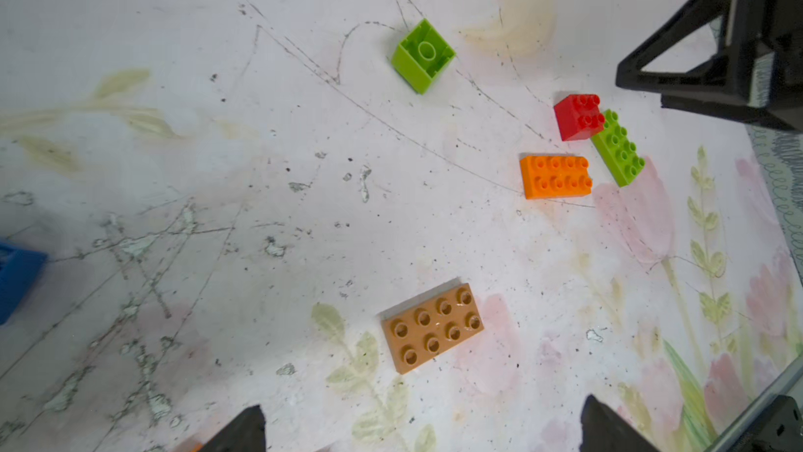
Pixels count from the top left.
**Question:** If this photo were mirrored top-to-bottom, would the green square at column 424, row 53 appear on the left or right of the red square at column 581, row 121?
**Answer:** left

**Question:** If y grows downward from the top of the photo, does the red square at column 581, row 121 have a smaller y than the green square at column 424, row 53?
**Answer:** no

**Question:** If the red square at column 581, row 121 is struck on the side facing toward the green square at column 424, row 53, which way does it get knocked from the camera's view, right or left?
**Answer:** right

